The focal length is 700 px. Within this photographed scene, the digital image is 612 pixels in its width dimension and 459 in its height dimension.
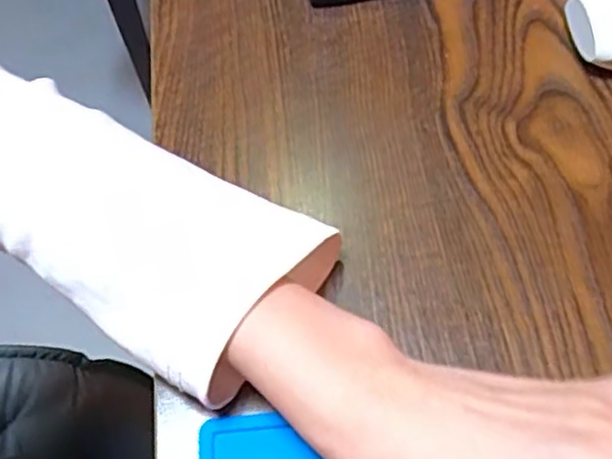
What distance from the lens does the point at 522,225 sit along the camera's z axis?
0.31m

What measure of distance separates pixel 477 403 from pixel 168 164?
167 mm

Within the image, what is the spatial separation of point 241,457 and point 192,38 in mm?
222

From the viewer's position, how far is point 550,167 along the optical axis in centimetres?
32.0

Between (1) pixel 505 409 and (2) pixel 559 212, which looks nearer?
(1) pixel 505 409

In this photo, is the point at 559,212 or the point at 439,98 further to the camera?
the point at 439,98

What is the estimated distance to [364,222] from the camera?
31.0 cm

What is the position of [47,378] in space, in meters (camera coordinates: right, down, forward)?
(-0.195, 0.113, 0.526)

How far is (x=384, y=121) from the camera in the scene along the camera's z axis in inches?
13.43

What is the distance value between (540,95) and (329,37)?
0.11m

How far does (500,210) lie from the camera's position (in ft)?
1.02

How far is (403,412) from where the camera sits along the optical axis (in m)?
0.22

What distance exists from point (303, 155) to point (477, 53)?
105 mm

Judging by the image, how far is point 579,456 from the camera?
199 millimetres

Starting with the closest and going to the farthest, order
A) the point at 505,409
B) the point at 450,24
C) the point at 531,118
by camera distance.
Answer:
the point at 505,409
the point at 531,118
the point at 450,24

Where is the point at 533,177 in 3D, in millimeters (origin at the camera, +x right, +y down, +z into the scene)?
(103, -23, 318)

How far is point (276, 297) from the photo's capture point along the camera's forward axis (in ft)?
0.80

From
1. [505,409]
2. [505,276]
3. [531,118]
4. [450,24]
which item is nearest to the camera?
[505,409]

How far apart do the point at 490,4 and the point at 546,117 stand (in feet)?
0.26

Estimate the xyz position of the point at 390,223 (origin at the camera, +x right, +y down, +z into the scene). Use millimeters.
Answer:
(37, -2, 310)

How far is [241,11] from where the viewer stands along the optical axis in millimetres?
386

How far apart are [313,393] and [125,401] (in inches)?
14.83
